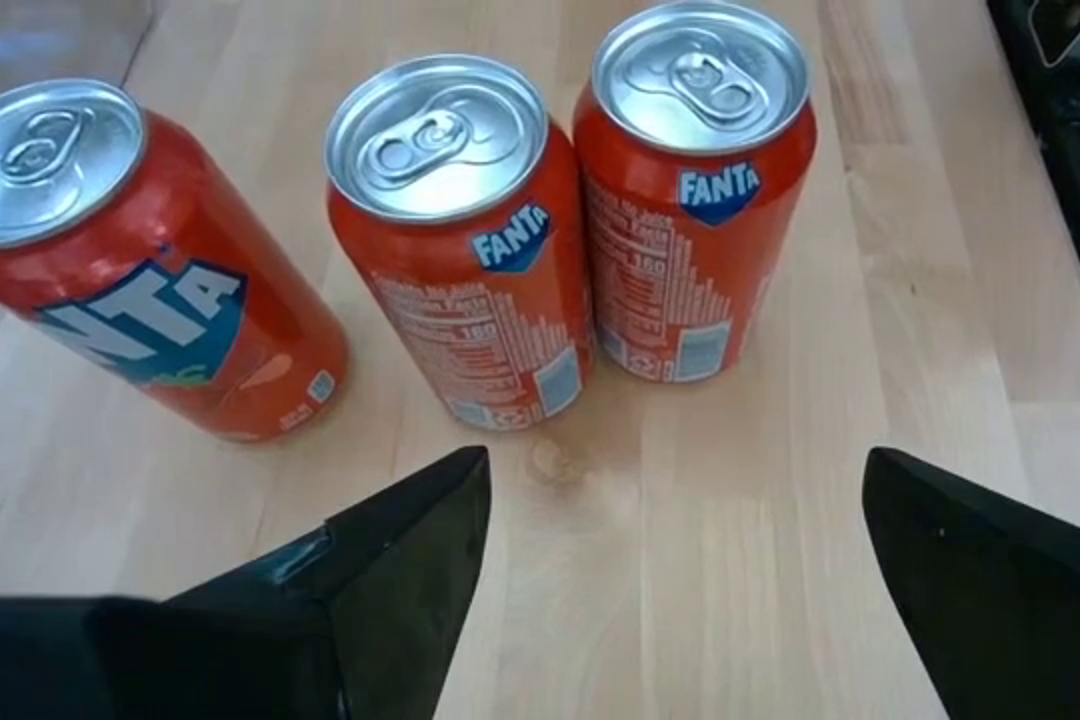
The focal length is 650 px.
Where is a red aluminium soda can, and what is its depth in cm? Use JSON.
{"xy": [109, 237], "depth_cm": 15.7}
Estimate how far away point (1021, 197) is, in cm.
29.3
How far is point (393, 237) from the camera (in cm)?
15.2
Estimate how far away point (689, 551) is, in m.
0.23
